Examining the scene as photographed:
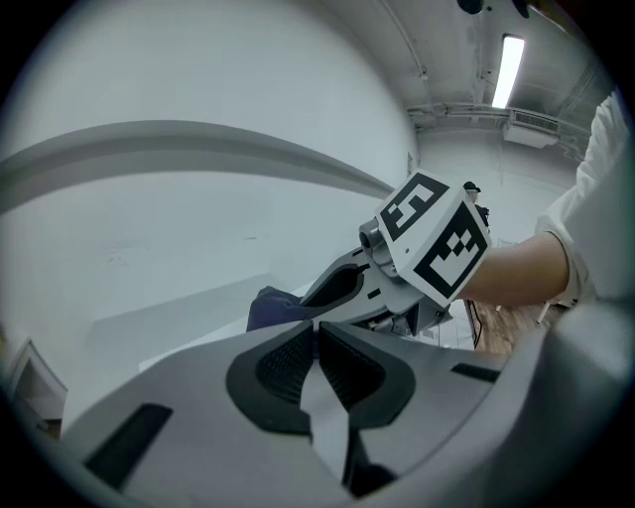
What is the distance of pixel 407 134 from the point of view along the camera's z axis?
184.6 centimetres

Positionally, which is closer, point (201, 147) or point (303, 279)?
point (201, 147)

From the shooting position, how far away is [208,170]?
0.556 m

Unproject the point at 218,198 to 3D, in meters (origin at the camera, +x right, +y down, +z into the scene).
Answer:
(-0.473, -0.258, 0.627)

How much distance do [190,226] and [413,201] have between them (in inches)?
31.72

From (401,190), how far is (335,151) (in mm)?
968

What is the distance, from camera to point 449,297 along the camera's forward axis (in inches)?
3.52

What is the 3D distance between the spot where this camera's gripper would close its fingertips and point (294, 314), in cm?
6.0

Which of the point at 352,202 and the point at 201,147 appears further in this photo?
the point at 352,202

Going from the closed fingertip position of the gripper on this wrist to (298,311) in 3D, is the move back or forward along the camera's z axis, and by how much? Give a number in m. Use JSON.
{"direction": "forward", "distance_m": 0.050}

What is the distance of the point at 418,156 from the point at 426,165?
0.247 meters

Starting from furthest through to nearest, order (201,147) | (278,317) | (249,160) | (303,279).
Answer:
1. (303,279)
2. (249,160)
3. (201,147)
4. (278,317)

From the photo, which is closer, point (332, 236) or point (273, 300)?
point (273, 300)

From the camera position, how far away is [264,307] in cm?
16.0

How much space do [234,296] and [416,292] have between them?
771mm

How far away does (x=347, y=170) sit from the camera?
1.138 meters

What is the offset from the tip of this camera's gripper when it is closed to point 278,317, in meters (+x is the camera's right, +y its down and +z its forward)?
(-0.050, 0.018, 0.044)

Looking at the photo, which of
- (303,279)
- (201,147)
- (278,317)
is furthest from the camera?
(303,279)

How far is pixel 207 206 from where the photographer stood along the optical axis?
0.601 m

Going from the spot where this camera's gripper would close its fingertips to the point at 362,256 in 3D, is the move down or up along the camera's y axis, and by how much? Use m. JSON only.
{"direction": "up", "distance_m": 0.049}

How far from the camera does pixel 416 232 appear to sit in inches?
3.37

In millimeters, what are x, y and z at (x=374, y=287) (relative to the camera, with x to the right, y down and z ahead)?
(52, 32, 128)

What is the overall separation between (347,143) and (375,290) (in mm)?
1169

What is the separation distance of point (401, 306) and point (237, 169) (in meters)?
0.851

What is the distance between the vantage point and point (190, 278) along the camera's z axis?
1.984ft

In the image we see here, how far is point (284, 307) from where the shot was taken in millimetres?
161

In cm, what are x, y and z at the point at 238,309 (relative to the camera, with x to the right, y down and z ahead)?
(-34.1, 24.9, 59.0)
